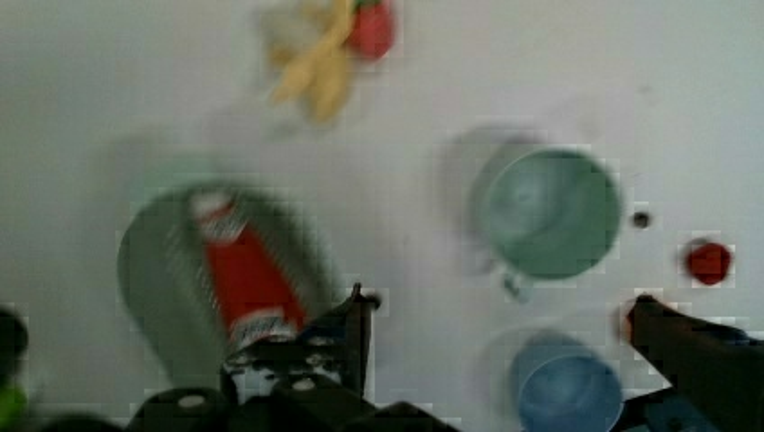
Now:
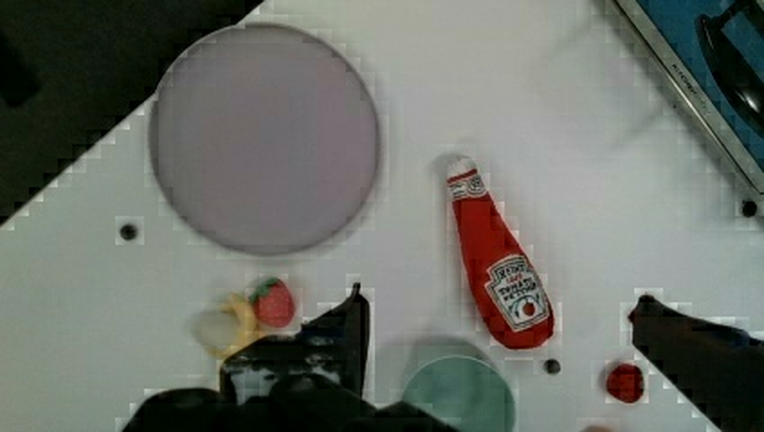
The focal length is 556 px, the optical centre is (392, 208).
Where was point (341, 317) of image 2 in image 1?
on the gripper
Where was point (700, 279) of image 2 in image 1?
out of view
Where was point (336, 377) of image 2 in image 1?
on the gripper
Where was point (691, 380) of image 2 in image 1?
on the gripper
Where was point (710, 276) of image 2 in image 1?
out of view
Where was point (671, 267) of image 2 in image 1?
out of view
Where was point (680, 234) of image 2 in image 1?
out of view
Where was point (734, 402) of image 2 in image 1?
on the gripper
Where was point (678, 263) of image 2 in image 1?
out of view
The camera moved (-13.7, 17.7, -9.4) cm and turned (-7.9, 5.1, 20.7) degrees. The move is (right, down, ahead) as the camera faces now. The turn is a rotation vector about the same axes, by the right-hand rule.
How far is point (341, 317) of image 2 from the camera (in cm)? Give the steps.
In image 1: it moves with the camera, so can't triangulate
Estimated depth ≈ 13.8 cm
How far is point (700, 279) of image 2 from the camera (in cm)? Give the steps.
In image 1: out of view, so can't triangulate
Estimated depth ≈ 59.8 cm
